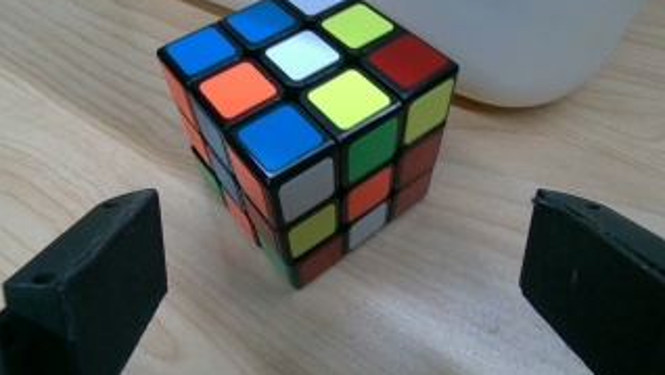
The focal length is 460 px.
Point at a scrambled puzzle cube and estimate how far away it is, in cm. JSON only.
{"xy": [312, 89], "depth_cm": 10.7}
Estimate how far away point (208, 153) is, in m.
0.132
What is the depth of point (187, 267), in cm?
14.7
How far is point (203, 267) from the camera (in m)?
0.147
